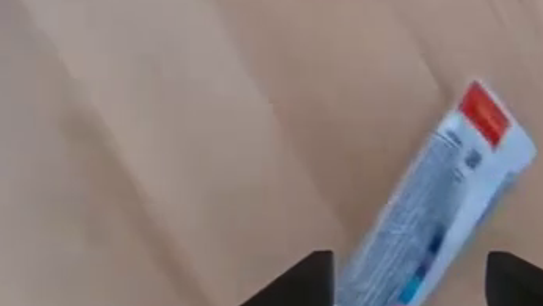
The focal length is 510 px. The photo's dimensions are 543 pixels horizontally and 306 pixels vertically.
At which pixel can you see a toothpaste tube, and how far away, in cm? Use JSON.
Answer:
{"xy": [433, 223], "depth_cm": 14.1}

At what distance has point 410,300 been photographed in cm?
14.1

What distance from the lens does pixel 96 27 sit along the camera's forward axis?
0.16 metres

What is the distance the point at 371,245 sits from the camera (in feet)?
0.44

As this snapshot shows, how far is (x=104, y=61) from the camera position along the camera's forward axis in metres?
0.16

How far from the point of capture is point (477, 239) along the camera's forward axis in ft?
0.49

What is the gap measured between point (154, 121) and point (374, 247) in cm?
7.2

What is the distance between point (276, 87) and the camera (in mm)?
153

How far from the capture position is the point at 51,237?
157 mm

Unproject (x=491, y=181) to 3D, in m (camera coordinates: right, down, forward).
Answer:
(0.067, 0.008, 0.146)

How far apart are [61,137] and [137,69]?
0.093ft

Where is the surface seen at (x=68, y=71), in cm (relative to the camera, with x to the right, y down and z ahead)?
(-5.5, -2.2, 15.6)

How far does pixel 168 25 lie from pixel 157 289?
0.08 meters

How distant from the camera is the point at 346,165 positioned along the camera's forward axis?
0.15 metres

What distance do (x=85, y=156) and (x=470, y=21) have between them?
11.9 cm
